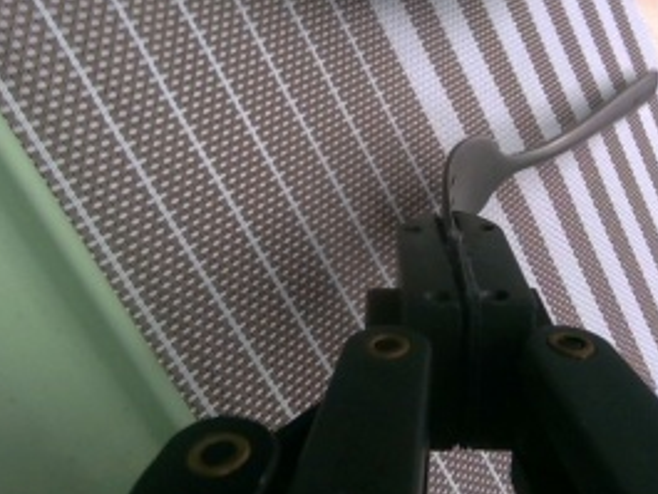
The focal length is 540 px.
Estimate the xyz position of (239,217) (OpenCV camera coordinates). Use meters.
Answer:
(-0.018, -0.006, 0.117)

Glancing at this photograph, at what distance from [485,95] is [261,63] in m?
0.074

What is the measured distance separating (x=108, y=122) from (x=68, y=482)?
6.2 centimetres

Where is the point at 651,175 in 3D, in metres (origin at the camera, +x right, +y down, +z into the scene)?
(0.135, -0.030, 0.209)

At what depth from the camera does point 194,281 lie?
4.36 inches

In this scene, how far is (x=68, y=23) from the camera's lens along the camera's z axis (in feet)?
0.342

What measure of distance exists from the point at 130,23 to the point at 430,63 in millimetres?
80

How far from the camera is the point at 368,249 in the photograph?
132 millimetres

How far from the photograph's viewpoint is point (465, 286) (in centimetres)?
8.2

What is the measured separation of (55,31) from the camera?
10.3 centimetres

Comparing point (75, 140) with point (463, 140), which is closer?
point (75, 140)

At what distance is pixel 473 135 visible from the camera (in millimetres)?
156

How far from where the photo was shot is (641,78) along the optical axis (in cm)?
20.5

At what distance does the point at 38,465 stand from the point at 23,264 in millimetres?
32

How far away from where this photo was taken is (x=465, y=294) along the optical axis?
80 mm

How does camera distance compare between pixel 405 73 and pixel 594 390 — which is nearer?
pixel 594 390

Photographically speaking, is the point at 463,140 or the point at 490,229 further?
the point at 463,140
